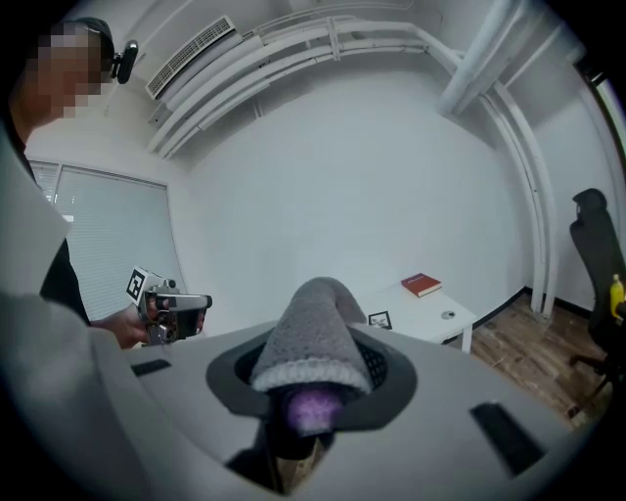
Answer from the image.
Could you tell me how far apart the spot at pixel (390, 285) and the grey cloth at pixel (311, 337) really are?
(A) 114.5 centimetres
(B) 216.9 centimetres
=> (A) 114.5 centimetres
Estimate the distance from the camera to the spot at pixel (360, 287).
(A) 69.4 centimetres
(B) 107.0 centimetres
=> (B) 107.0 centimetres
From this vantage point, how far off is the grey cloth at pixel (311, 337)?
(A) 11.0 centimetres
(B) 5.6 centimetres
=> (B) 5.6 centimetres
